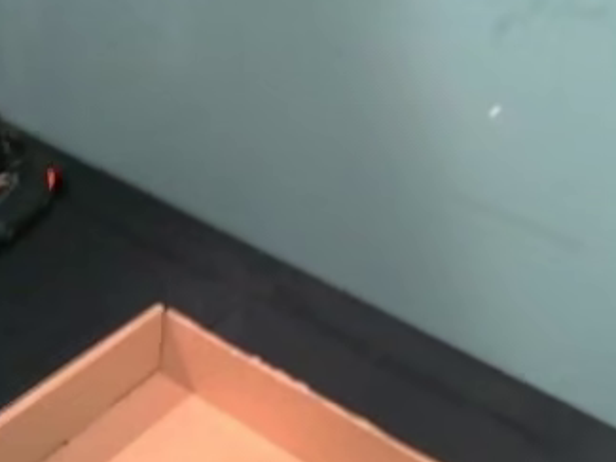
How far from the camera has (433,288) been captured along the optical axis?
0.765 metres

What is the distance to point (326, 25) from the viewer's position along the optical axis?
2.319 feet

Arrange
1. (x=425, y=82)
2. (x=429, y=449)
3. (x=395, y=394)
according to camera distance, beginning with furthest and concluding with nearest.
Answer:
(x=425, y=82) → (x=395, y=394) → (x=429, y=449)

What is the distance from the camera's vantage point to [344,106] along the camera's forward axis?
2.401 feet

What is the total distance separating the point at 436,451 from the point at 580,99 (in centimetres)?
36.0

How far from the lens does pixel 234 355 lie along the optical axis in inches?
13.56

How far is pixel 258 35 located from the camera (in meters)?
0.749

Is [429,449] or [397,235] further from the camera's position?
[397,235]

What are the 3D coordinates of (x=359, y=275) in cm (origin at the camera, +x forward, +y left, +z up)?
(80.4, -5.2, -4.8)

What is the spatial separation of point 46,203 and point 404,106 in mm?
359

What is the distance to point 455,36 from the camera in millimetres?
651

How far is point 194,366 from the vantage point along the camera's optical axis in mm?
361

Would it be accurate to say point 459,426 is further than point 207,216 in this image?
No

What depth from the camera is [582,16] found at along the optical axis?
1.955ft

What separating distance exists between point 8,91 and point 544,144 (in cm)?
70.5

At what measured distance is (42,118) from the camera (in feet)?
3.192

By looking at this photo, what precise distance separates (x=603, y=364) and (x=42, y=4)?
73.5 centimetres

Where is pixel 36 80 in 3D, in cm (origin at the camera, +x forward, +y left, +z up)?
(94.8, 35.4, 19.8)

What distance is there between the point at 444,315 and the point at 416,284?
0.041 meters

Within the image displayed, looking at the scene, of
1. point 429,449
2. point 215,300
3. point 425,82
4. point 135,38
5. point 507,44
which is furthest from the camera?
point 135,38

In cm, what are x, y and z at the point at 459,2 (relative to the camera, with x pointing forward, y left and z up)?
(63.9, -12.3, 18.8)

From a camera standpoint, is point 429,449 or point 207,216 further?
point 207,216

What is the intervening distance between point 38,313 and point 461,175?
1.402 ft
